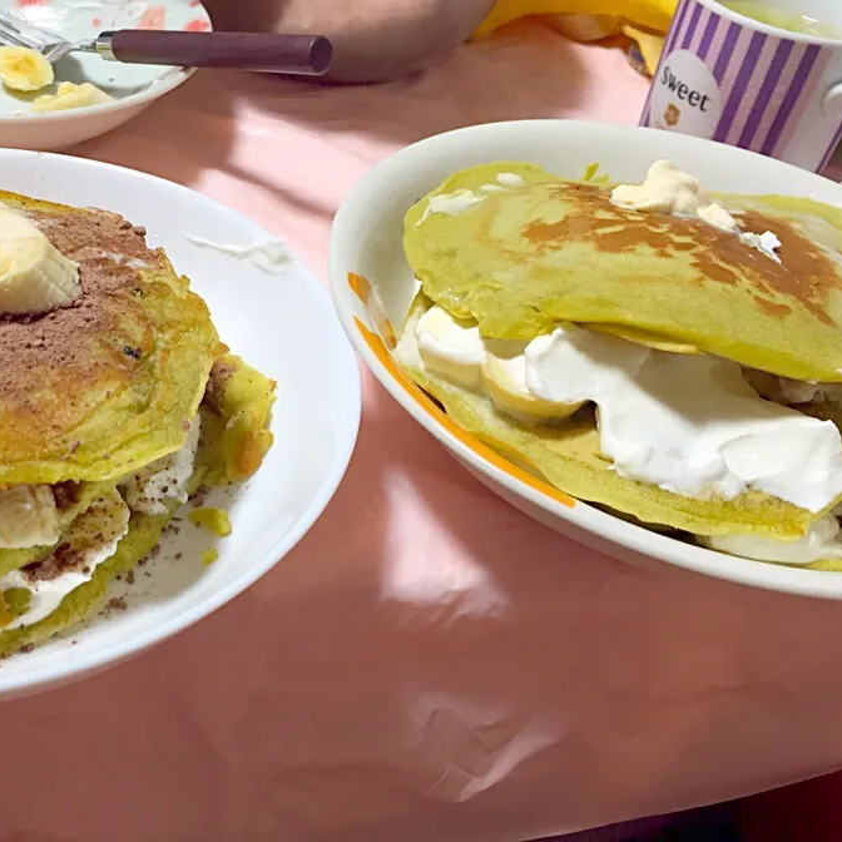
Tell me if the dollop of whipped cream located at column 664, row 412 is farther away than the fork on bowl located at column 162, row 44.
Options: Yes | No
=> No
Tell me if the green tea in mug is farther away than the point at column 217, row 462.
Options: No | Yes
=> Yes
Give me the range from the camera to the point at column 367, row 598.
Options: 71.9 cm | 38.5 cm
=> 38.5 cm
For this image, determine the depth of the point at column 117, row 568.
Options: 37.0 cm | 3.7 cm | 8.0 cm | 17.2 cm
=> 37.0 cm
